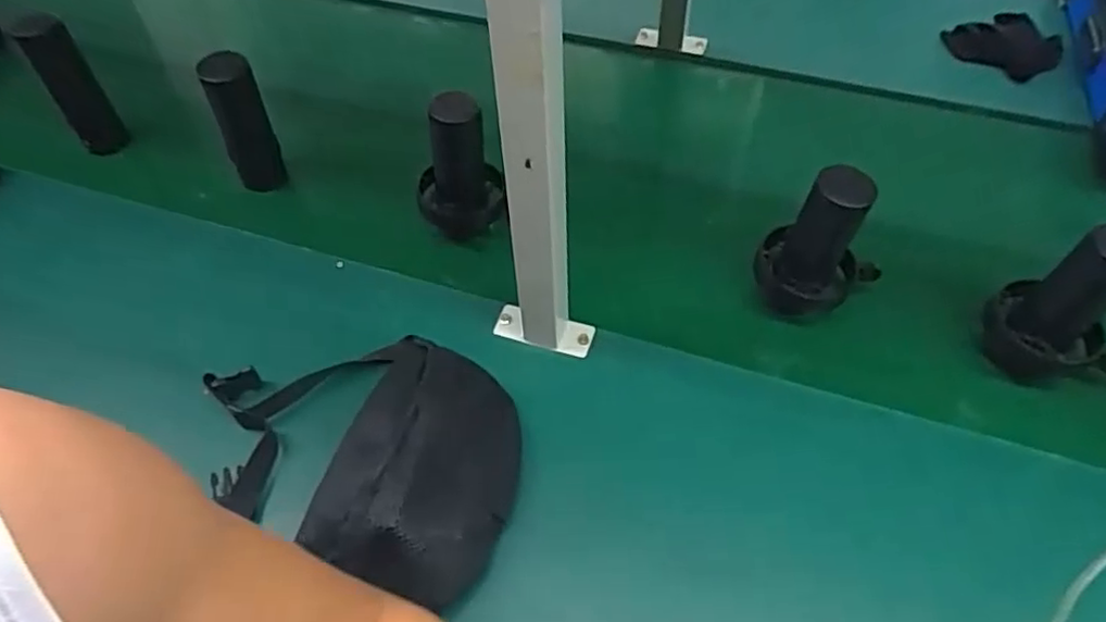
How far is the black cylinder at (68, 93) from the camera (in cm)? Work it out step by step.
Endpoints: (27, 14), (117, 151)
Actual size ≈ 20.2 cm
Apparent size = √((117 - 27)² + (151 - 14)²) = 164 px
Focal length ≈ 710 px
Depth = focal length × actual size / apparent size = 710 × 20.2 / 164 = 87.5 cm
